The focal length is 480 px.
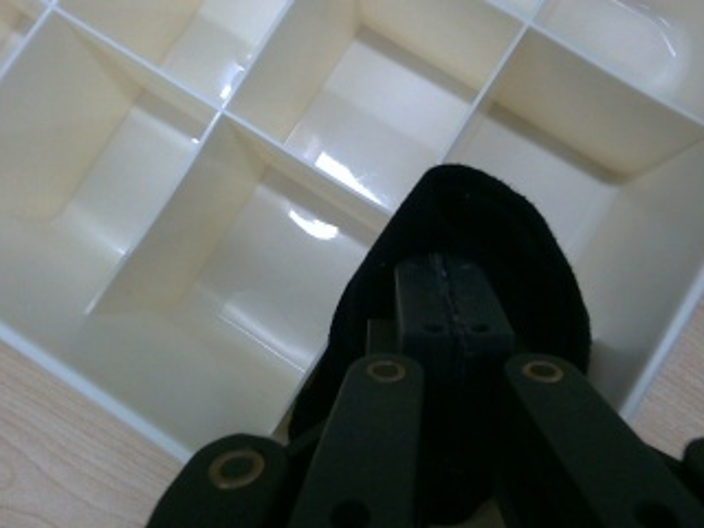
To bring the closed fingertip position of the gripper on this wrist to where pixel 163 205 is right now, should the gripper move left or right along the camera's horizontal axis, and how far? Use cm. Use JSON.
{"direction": "left", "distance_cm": 6.8}

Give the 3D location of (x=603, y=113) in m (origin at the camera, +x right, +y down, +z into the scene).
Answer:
(0.075, -0.045, 0.136)

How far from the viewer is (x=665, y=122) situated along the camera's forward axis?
123 millimetres

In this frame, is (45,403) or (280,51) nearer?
(280,51)

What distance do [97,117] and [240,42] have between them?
5.8 cm

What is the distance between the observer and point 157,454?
0.575 ft

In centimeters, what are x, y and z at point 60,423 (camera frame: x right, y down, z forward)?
(-10.4, 5.7, 18.0)

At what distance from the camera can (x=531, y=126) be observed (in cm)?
16.8

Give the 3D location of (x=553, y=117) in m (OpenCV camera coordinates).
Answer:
(0.068, -0.049, 0.155)

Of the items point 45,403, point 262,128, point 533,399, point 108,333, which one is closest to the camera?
point 533,399

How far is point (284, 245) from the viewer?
0.175m

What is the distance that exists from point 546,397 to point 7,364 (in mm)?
194

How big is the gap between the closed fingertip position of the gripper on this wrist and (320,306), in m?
0.068

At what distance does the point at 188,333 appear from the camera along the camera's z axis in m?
0.163

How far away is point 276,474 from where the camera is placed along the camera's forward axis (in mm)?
56

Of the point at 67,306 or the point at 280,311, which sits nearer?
the point at 67,306

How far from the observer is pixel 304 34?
0.146 meters

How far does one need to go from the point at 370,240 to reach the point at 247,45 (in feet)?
0.290

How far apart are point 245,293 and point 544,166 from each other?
0.383 feet

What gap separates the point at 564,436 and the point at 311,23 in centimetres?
13.5

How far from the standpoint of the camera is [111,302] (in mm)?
135

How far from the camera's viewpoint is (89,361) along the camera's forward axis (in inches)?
4.19

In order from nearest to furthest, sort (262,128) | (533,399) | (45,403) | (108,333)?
(533,399), (108,333), (262,128), (45,403)

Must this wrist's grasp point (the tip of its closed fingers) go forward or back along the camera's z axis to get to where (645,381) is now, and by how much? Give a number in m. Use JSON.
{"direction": "back", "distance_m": 0.024}

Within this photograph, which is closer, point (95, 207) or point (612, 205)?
point (612, 205)

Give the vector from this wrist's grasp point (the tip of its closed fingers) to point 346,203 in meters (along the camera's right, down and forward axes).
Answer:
(-0.020, -0.025, 0.040)

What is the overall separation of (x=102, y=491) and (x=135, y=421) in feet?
0.343
